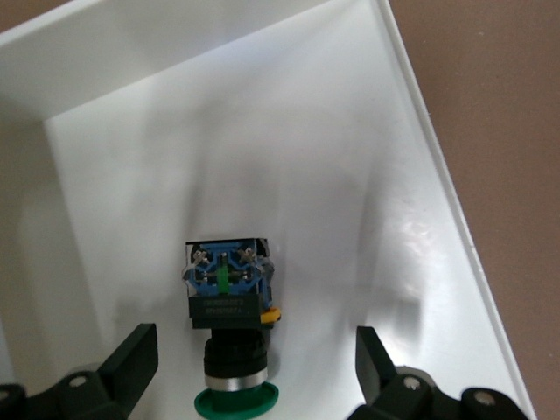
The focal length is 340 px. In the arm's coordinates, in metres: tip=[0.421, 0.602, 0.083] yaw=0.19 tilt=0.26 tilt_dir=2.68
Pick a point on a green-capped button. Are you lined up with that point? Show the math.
Green-capped button: pixel (228, 336)
Spot straight below the gripper: (259, 334)
Error right in the image: about -0.011 m
Error up in the image: about 0.003 m
Image right, in the arm's axes = (cos(yaw), sin(yaw)) = (cos(0.19), sin(0.19)) = (0.982, 0.189)
Image up, in the arm's axes = (-sin(yaw), cos(yaw)) = (-0.189, 0.982)
Move = error right * image right + error up * image up = -0.011 * (0.982, 0.189) + 0.003 * (-0.189, 0.982) = (-0.011, 0.001) m
New position = tip + move = (0.421, 0.602) + (-0.011, 0.001) = (0.410, 0.603) m
Length of the move = sqrt((-0.011)^2 + 0.001^2) = 0.011 m
Lined up (within 0.02 m)? 0.011 < 0.02, so yes
